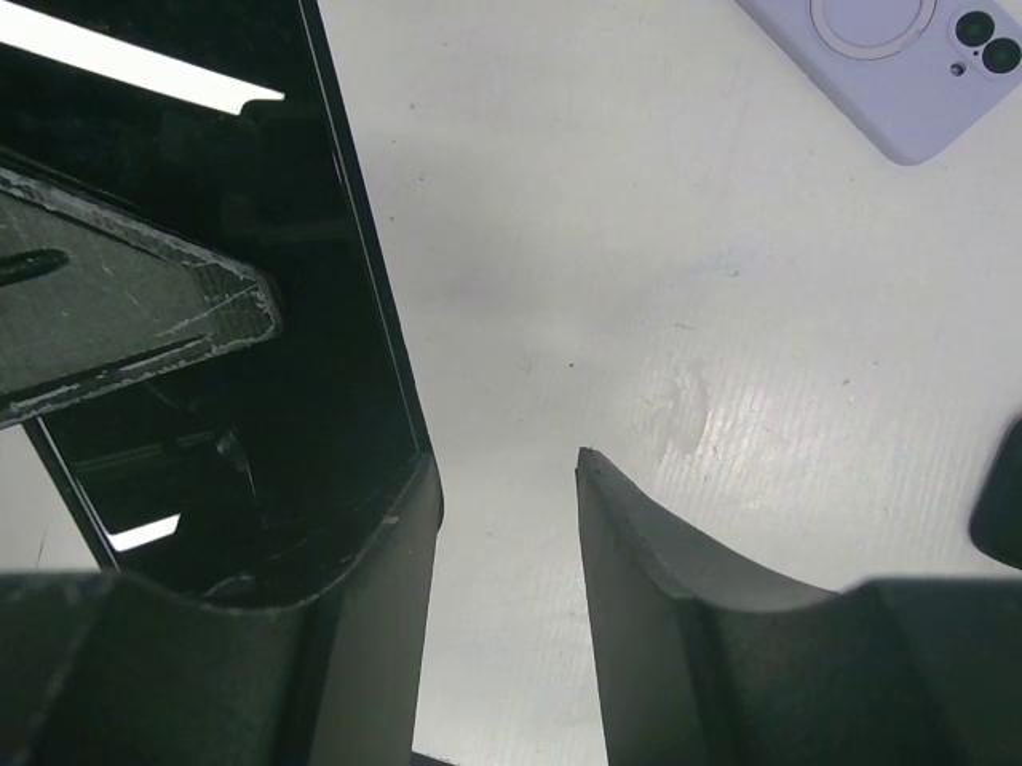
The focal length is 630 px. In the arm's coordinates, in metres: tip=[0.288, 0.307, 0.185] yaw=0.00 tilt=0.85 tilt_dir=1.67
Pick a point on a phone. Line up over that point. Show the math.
Phone: at (914, 71)
Spot straight below the gripper: (552, 412)
Error right in the image ≈ 0.174 m
Error up in the image ≈ 0.164 m
Image right, in the arm's axes = (cos(yaw), sin(yaw)) = (cos(0.00), sin(0.00)) = (1.000, 0.000)
Image up, in the arm's axes = (-sin(yaw), cos(yaw)) = (0.000, 1.000)
Move = error right × image right + error up × image up = 0.174 × (1.000, 0.000) + 0.164 × (0.000, 1.000) = (0.174, 0.164) m
New position = tip + move = (0.288, 0.307) + (0.174, 0.164) = (0.462, 0.471) m
Length of the move = √(0.174² + 0.164²) = 0.239 m
Already lined up (within 0.02 m)? 0.239 ≥ 0.02, so no
